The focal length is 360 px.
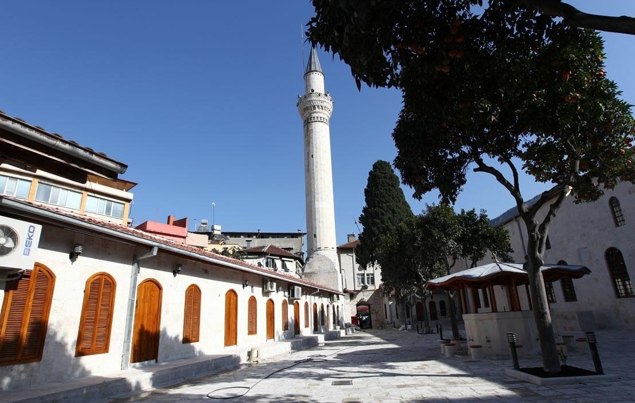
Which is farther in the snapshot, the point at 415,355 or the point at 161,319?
the point at 415,355

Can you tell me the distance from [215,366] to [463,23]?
32.0ft

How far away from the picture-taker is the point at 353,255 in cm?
4380

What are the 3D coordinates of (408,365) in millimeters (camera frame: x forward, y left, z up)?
(9432, -2433, -4352)

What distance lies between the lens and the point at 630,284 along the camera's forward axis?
15.6 meters

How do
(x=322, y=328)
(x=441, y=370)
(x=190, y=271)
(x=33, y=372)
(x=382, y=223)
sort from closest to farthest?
1. (x=33, y=372)
2. (x=441, y=370)
3. (x=190, y=271)
4. (x=322, y=328)
5. (x=382, y=223)

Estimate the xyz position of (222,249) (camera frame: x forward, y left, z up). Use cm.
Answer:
(4275, 1118, -572)

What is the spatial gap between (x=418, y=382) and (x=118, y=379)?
18.6 ft

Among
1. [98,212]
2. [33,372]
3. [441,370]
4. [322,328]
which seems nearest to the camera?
[33,372]

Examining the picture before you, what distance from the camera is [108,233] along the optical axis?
23.4 feet

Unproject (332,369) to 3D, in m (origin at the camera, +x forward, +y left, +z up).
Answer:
(9.28, -0.40, -4.35)

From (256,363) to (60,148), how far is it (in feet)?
30.2

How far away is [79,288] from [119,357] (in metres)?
1.88

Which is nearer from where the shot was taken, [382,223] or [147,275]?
[147,275]

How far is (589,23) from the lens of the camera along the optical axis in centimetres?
314

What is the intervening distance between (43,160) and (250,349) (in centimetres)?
852

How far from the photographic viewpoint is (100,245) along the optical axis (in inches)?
306

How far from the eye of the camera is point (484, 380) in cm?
690

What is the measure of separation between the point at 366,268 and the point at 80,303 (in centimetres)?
3044

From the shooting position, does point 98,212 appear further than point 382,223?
No

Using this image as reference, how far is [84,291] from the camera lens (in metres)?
7.31

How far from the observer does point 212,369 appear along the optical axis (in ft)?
31.7

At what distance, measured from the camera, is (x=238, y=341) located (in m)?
12.9
